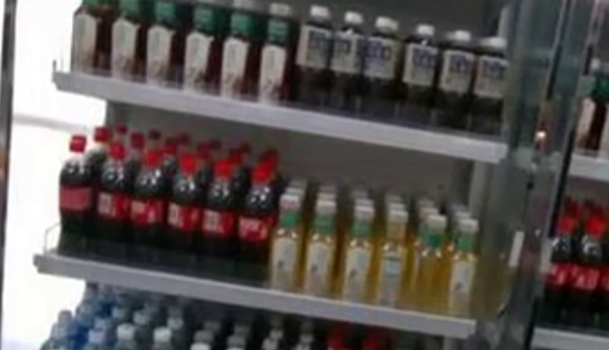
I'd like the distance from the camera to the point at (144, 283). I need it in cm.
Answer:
118.4 cm.
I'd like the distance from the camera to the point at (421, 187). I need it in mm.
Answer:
1473 mm.
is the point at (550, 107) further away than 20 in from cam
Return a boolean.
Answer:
True
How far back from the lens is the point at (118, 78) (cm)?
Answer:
120.3 cm.
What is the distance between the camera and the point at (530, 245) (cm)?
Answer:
104.9 cm.
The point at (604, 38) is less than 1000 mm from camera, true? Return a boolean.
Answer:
False
